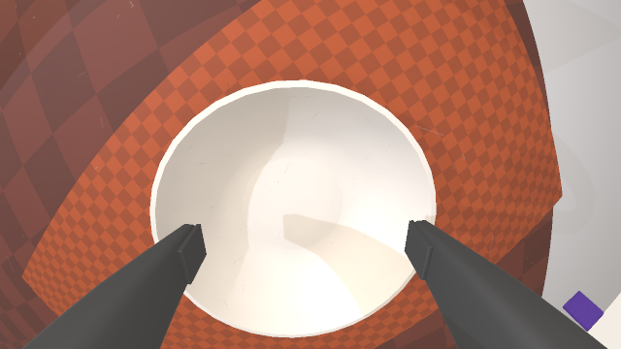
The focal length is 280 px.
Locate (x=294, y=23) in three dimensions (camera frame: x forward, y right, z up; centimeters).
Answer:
(14.4, -0.9, 8.7)

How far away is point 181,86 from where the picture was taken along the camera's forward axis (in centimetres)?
14.8

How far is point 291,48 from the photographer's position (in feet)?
0.488

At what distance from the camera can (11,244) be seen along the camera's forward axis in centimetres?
16.2

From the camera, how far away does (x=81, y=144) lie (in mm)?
150

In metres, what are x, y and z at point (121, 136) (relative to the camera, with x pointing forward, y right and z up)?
(0.151, -0.123, 0.025)

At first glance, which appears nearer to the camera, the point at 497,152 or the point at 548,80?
the point at 497,152

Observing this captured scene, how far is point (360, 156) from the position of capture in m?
0.159

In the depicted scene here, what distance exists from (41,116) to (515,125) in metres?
0.373

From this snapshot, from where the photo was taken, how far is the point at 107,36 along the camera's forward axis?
0.131m

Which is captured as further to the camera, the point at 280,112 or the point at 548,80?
the point at 548,80

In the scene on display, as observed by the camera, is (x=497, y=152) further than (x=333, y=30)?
Yes

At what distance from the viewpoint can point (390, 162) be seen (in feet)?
0.488

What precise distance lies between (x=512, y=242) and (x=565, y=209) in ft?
5.881

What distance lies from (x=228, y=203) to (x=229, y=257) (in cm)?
3.6

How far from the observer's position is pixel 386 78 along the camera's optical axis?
16.0cm

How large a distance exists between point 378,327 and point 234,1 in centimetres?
28.0

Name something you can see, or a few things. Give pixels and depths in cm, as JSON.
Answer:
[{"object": "bowl", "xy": [295, 206], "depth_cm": 17.4}]
